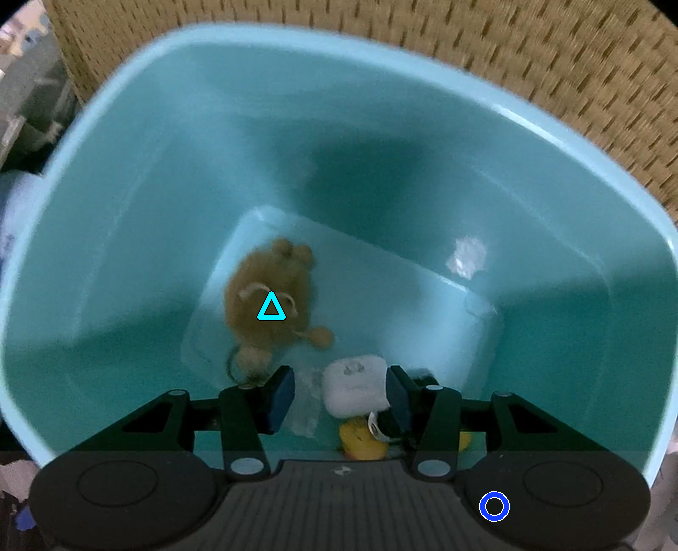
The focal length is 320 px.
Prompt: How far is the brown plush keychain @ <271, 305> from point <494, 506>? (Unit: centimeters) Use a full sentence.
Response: The distance of the brown plush keychain @ <271, 305> from point <494, 506> is about 18.3 cm.

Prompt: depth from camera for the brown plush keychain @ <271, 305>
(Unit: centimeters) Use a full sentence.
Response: In this image, the depth of the brown plush keychain @ <271, 305> is roughly 20.7 cm.

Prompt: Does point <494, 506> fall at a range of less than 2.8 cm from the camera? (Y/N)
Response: N

